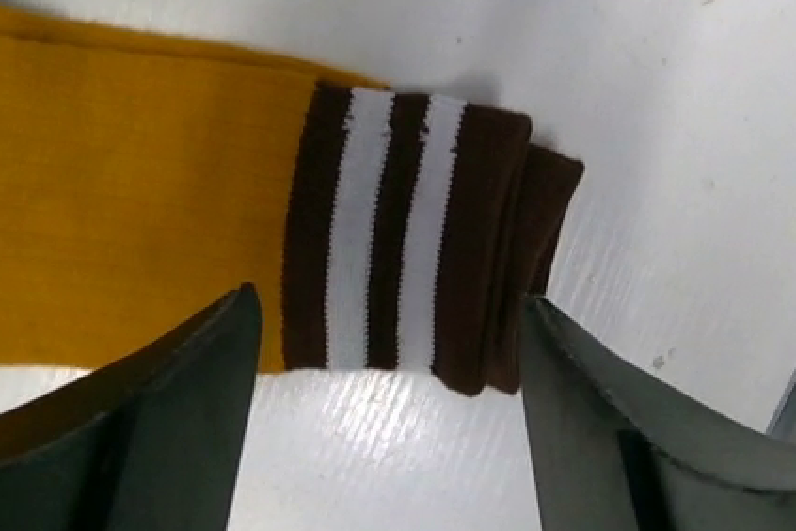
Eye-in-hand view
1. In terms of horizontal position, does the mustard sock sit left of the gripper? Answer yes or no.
yes
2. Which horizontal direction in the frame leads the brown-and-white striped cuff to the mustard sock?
left
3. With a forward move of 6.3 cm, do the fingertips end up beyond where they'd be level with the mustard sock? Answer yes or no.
yes
